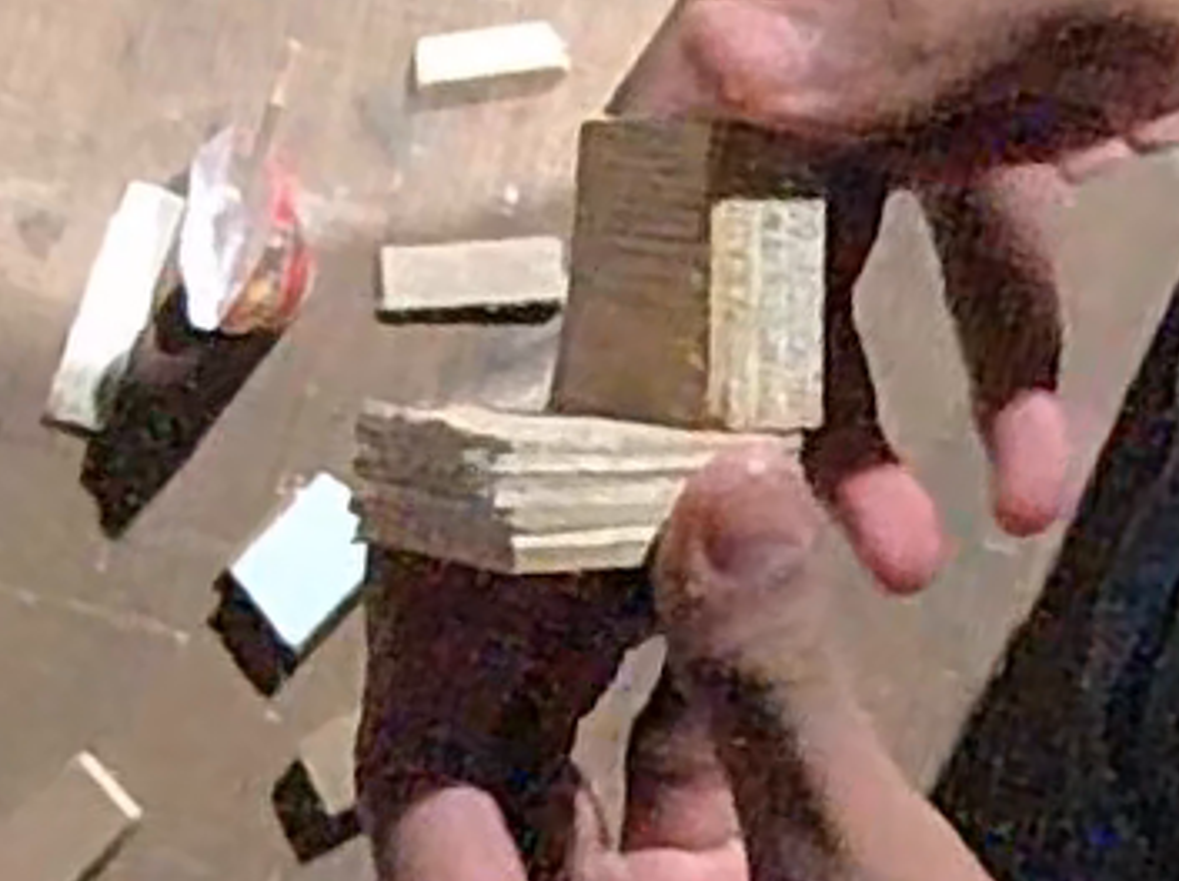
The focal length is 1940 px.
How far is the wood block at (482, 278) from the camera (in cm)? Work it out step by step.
Edge pixels: (376, 285), (567, 276)
Actual size ≈ 6.7 cm
Size in pixels = sqrt((567 - 376)^2 + (285 - 276)^2) = 191 px
Depth = focal length * actual size / size in pixels = 1940 * 6.7 / 191 = 68.1 cm
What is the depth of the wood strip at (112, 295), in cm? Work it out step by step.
Edge pixels: (159, 183), (72, 435)
Actual size ≈ 9.5 cm
Size in pixels = sqrt((159 - 72)^2 + (435 - 183)^2) = 267 px
Depth = focal length * actual size / size in pixels = 1940 * 9.5 / 267 = 69.0 cm
